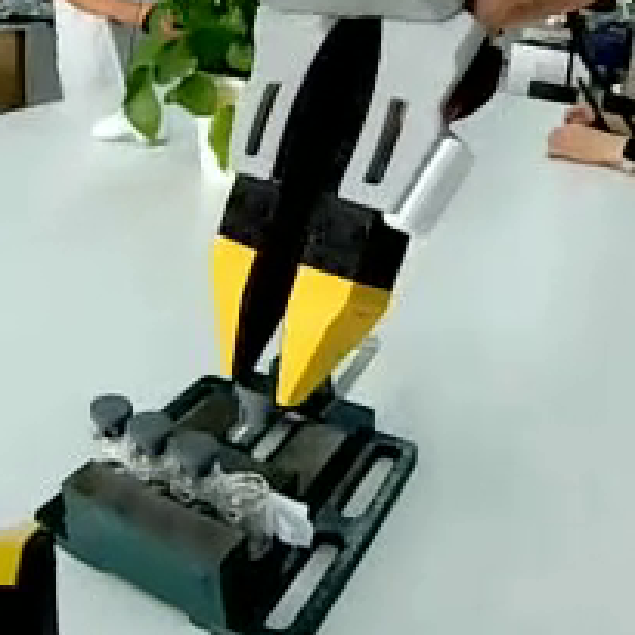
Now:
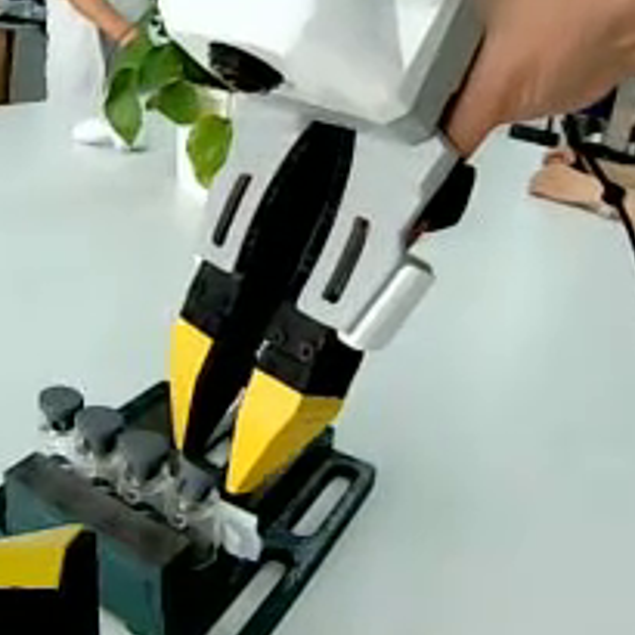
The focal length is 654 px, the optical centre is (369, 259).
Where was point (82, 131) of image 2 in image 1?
[102, 129]
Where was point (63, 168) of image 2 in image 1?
[87, 168]
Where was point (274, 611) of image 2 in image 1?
[327, 594]
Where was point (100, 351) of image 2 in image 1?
[143, 357]
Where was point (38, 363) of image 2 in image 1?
[85, 374]
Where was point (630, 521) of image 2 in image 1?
out of view
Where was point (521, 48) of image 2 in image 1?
moved
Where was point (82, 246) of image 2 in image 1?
[113, 246]
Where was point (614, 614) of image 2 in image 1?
out of view
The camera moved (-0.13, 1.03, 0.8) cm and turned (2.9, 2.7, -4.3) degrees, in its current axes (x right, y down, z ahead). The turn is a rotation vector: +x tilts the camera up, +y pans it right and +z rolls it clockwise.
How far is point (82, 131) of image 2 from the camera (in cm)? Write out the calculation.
Same point in image 1: (102, 129)
Lens distortion: too large to triangulate
Depth by eye ≈ 91.9 cm
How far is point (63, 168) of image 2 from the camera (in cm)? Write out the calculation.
Same point in image 1: (87, 168)
Lens distortion: too large to triangulate
Depth by eye ≈ 77.0 cm
